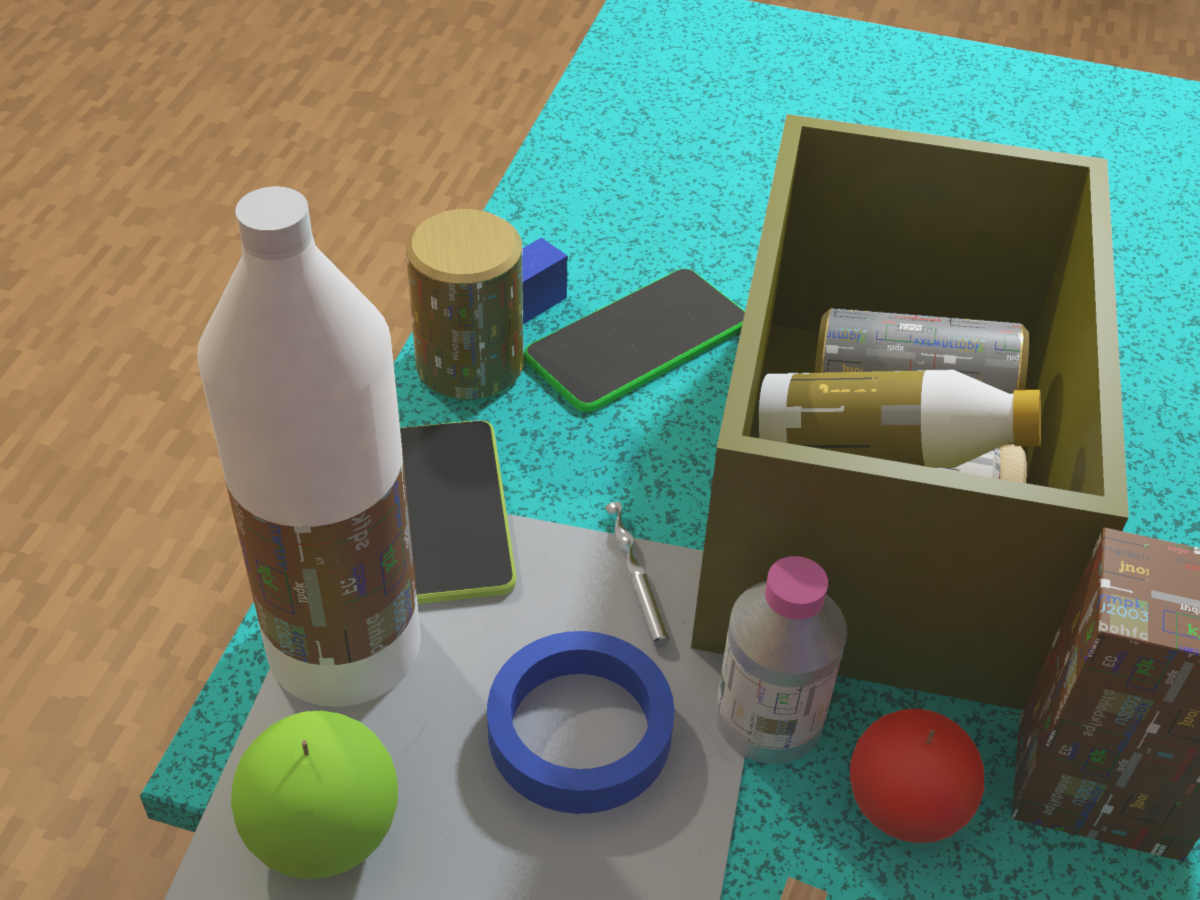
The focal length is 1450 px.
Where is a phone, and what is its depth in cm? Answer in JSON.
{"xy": [457, 512], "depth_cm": 89.7}
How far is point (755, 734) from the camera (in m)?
0.774
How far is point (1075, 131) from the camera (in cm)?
122.0
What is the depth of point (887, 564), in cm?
75.4
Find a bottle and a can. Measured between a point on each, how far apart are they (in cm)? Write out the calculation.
Bottle: pixel (898, 415), depth ≈ 76.5 cm
Can: pixel (466, 303), depth ≈ 91.1 cm
Gap across the image ≈ 25.3 cm
Depth gap = 91.1 - 76.5 = 14.6 cm
Distance = sqrt(gap across the image^2 + depth gap^2) = sqrt(25.3^2 + 14.6^2) = 29.2 cm
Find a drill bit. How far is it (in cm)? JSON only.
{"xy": [639, 580], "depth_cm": 86.1}
